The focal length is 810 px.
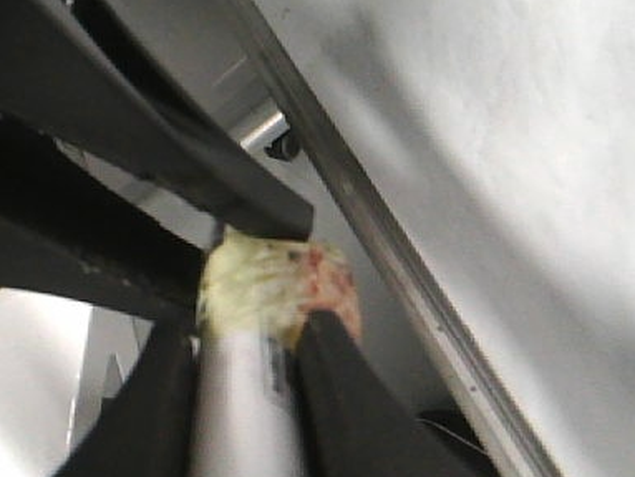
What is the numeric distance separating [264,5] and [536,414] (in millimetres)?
182

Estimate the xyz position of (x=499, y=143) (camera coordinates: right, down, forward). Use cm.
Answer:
(4.5, -2.4, 20.3)

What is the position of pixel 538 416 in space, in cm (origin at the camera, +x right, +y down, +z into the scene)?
(5.6, 4.5, 22.0)

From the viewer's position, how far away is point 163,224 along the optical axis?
0.499ft

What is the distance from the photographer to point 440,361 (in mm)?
243

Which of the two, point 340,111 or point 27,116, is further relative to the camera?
point 340,111

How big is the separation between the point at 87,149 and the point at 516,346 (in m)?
0.14

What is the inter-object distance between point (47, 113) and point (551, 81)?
11.0 cm

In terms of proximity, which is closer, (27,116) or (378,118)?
(27,116)

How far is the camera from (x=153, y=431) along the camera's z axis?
0.08 metres

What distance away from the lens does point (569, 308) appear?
19.8cm

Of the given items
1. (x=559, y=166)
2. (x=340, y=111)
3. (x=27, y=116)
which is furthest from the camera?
(x=340, y=111)

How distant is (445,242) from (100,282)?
0.405 ft

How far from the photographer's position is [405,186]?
0.823 feet

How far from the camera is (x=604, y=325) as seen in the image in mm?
189

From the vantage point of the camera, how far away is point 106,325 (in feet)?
1.62

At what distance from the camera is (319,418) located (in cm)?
9.1

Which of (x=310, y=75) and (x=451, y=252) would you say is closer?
(x=451, y=252)

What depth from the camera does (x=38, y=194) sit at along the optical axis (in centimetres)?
13.8

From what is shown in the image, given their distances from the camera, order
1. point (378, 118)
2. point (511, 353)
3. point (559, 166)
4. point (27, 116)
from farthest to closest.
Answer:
point (378, 118) > point (511, 353) > point (559, 166) > point (27, 116)

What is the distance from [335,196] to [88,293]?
150 mm

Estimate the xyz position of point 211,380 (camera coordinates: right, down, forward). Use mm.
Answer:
(-13, 17, 99)
